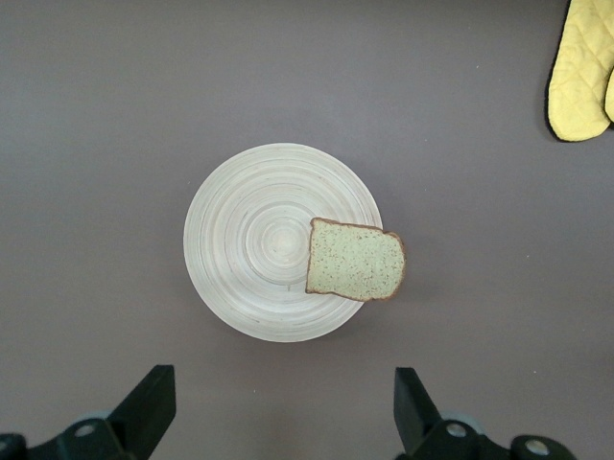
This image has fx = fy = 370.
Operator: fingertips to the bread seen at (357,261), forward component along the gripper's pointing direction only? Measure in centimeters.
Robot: approximately 37.0 cm
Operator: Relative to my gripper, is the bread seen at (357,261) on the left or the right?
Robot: right
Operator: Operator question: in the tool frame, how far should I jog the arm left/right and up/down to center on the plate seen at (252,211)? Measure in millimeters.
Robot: left by 78 mm, then up by 61 mm
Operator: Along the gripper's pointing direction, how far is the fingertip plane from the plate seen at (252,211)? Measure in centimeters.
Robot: approximately 41.4 cm
